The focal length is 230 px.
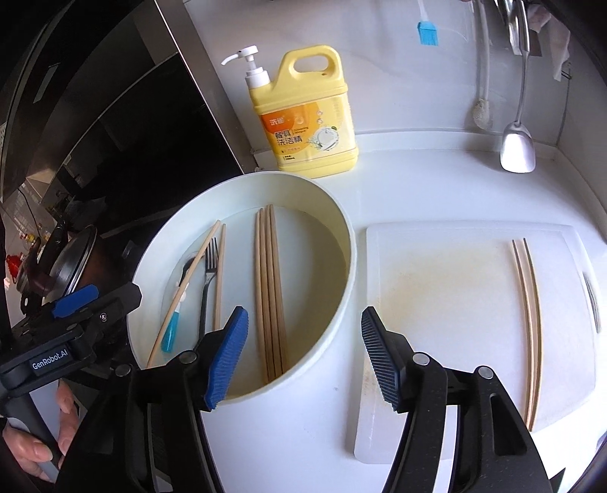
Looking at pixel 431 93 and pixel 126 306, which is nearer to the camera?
pixel 126 306

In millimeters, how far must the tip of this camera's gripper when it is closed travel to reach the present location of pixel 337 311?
43

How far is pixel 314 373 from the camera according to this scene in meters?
0.21

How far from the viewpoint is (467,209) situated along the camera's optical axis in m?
0.27

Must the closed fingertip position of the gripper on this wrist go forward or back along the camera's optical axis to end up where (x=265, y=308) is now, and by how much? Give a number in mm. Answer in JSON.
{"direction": "forward", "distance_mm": 111}

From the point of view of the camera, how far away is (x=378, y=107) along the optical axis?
33.0 cm

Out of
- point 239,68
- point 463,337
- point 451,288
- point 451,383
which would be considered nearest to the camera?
point 451,383

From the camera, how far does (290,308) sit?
0.24 meters

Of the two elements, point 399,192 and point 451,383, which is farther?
point 399,192

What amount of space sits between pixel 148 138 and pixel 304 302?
389 millimetres

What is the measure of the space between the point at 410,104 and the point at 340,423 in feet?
1.55

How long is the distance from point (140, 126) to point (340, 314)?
43.5 centimetres

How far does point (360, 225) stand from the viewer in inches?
11.90

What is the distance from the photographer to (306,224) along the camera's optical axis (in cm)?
29.7

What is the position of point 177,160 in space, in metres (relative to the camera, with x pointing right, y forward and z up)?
(-0.235, 0.355, 0.182)

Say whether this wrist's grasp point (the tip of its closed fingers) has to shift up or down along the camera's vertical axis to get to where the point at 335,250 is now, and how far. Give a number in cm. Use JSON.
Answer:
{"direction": "up", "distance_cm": 4.6}

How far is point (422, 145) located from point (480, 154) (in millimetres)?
127

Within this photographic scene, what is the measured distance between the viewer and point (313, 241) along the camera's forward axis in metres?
0.28

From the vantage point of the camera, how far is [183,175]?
0.39 m

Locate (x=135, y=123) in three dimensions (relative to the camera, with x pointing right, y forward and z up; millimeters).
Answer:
(-300, 277, 240)

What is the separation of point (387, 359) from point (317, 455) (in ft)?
0.57

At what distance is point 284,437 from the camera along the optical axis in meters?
0.18

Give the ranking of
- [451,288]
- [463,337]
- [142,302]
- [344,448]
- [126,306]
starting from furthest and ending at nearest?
1. [142,302]
2. [451,288]
3. [463,337]
4. [344,448]
5. [126,306]

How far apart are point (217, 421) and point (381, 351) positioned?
0.23 metres

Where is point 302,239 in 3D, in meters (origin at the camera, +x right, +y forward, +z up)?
(-0.003, 0.286, 0.024)

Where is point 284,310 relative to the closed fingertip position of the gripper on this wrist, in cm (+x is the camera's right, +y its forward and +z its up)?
(-2.3, 11.0, -1.7)
